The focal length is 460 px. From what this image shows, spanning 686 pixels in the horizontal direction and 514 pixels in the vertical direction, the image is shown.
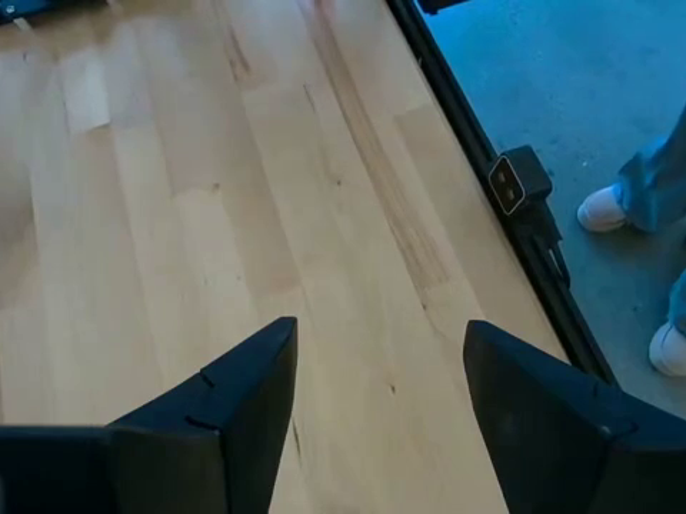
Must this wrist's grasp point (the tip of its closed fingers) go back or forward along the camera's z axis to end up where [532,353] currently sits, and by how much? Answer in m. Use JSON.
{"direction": "back", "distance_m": 0.026}

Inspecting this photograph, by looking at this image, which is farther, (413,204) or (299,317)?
(413,204)

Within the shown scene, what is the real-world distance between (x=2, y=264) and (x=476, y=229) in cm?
45.9

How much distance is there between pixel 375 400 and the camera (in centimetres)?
38.3

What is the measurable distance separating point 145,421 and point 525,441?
6.0 centimetres

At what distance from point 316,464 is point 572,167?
48.49 inches

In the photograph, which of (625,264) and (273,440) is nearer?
(273,440)

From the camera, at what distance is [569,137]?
4.423 ft

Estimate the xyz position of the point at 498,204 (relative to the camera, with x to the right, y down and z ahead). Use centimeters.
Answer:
(14.5, -4.9, 43.3)

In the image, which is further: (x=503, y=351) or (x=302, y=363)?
(x=302, y=363)

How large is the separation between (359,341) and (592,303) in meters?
0.995

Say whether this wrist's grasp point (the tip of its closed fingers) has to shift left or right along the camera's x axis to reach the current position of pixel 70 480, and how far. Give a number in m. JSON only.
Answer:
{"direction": "left", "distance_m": 0.031}

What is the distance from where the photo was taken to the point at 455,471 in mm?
361

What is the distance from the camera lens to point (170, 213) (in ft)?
1.490

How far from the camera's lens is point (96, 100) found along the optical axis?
507mm

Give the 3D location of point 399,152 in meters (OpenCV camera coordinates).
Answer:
(0.056, -0.105, 0.463)

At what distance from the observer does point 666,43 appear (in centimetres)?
144.0

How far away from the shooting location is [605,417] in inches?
2.39

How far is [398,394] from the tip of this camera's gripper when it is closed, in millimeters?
292

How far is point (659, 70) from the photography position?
1.410 meters

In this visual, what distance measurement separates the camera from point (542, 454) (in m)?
0.072

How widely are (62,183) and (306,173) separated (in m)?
0.255

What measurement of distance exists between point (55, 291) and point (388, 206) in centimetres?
32.6

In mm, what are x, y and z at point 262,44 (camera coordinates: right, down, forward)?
(-91, -239, 520)

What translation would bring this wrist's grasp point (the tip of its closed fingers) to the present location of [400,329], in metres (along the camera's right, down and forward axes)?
(0.041, 0.043, 0.293)

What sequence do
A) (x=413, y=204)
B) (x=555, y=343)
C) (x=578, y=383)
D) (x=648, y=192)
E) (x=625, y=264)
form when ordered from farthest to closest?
(x=625, y=264) → (x=648, y=192) → (x=413, y=204) → (x=555, y=343) → (x=578, y=383)

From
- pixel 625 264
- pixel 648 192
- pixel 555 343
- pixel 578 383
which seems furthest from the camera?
pixel 625 264
